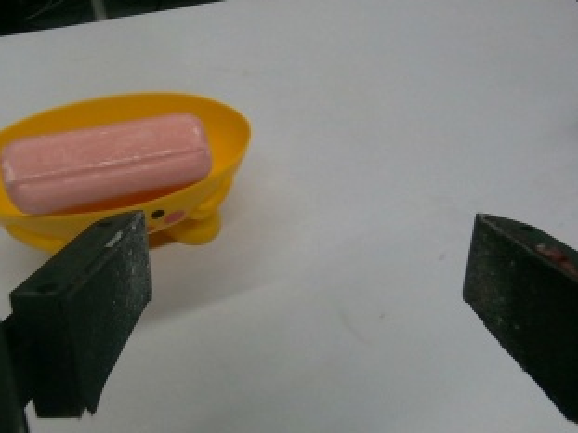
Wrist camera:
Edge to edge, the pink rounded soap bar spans 27 mm.
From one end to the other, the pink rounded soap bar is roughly 75 mm.
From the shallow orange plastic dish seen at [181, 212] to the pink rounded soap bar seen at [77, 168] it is 47 mm.
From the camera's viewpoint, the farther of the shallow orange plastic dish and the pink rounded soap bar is the shallow orange plastic dish.
